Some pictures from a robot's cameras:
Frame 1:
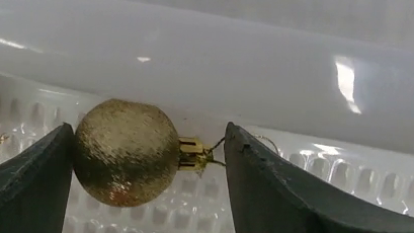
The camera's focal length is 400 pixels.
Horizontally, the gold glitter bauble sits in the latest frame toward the left.
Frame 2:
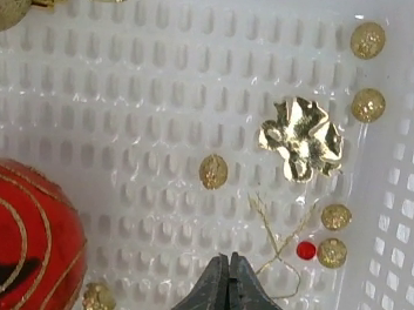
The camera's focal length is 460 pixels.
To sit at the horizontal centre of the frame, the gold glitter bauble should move left.
